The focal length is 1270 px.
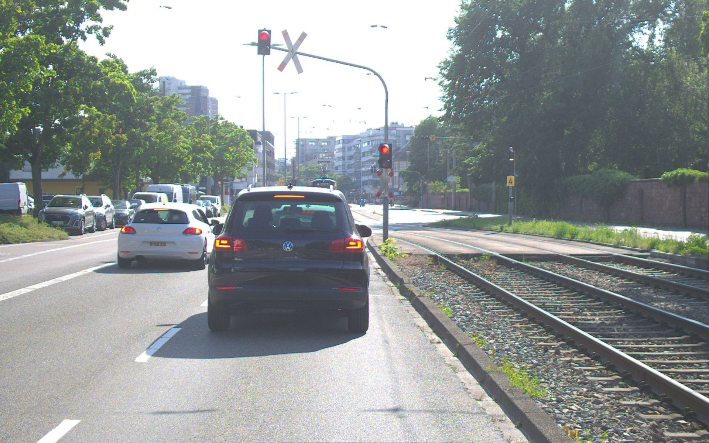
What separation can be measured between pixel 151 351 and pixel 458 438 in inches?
188

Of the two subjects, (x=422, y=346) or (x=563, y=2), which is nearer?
(x=422, y=346)

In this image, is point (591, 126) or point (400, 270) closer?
point (400, 270)

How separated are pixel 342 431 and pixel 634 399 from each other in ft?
9.08

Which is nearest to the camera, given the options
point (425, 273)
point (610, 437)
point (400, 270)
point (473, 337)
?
point (610, 437)

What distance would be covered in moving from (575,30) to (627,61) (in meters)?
5.06

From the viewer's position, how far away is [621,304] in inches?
731

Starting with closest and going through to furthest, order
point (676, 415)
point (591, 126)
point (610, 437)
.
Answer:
point (610, 437), point (676, 415), point (591, 126)

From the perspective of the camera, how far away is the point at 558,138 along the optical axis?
7538cm

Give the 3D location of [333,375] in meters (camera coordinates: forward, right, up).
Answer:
(10.78, -0.16, -1.34)

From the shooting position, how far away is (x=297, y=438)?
313 inches

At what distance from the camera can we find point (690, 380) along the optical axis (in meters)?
11.2

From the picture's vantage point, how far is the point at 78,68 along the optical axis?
5836cm

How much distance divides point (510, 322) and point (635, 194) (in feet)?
151

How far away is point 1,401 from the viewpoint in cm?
917

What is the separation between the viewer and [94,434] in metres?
8.00

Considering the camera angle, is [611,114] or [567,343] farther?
[611,114]

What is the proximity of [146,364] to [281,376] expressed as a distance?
1425 mm

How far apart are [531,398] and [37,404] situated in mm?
3560

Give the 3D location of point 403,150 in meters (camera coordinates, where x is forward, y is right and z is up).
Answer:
(36.95, 1.48, 1.94)

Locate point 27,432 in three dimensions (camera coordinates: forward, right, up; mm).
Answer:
(8056, -2065, -1365)

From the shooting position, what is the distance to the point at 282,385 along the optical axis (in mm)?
10143

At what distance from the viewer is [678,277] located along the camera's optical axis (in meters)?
24.8
